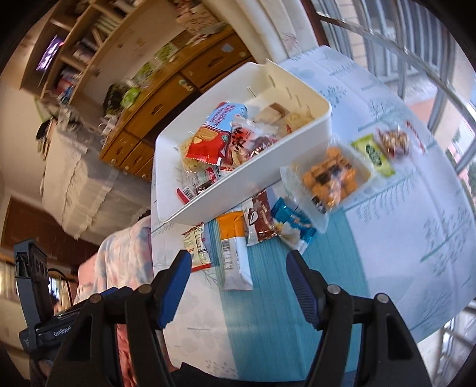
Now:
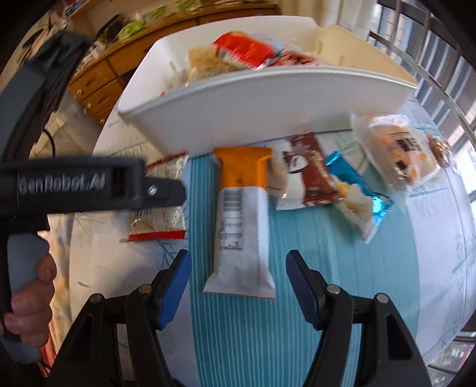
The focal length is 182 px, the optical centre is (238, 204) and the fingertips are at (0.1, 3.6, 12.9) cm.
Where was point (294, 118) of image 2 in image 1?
[247, 188]
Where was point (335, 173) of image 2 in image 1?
[276, 217]
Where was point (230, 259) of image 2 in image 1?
[229, 273]
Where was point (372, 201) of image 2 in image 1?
[299, 230]
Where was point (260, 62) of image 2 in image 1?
[217, 156]
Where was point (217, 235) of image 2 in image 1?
[223, 263]
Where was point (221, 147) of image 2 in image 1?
[217, 216]
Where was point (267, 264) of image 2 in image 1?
[249, 273]
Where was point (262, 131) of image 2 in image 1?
[234, 201]
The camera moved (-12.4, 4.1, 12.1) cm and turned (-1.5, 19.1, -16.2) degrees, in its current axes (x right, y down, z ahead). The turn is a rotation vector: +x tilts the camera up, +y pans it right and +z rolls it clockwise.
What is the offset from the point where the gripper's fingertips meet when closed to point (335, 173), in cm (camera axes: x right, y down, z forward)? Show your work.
Match in image 1: (276, 217)
Lens distortion: too large to triangulate
Estimated depth ≈ 14.4 cm
Right of the camera ≈ 8.7 cm
Down from the camera ≈ -2.8 cm
From the fingertips = (right, down, depth) − fingertips = (8.7, -2.8, 14.4) − (0.1, 3.6, 12.9) = (8.6, -6.4, 1.5) cm
Between the fingers? no
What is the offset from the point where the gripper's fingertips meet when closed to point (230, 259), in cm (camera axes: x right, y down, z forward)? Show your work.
Match in image 1: (229, 273)
Lens distortion: small
Corrected for the turn = (229, 273) rotated by (1.5, -19.1, 16.2) degrees = (145, 259)
Parallax in x = 145 − 230 = -85 px
Pixels from centre = 145 − 238 = -93 px
Depth = (focal length × move right − pixels from centre × move ahead) ÷ parallax = (182 × (-12.4) − (-93) × 12.1) ÷ (-85) = (-2256.8 − (-1125.3)) ÷ (-85) = -1131.5 ÷ (-85) = 13.3 cm
Right of the camera = (x − centre x) × depth ÷ focal length = (230 − 238) × 13.3 ÷ 182 = -0.6 cm
Down from the camera = (y − centre y) × depth ÷ focal length = (259 − 204) × 13.3 ÷ 182 = 4.0 cm
From the fingertips = (right, down, depth) − fingertips = (-0.6, 4.0, 13.3) − (0.1, 3.6, 12.9) = (-0.7, 0.4, 0.4) cm
Between the fingers? yes
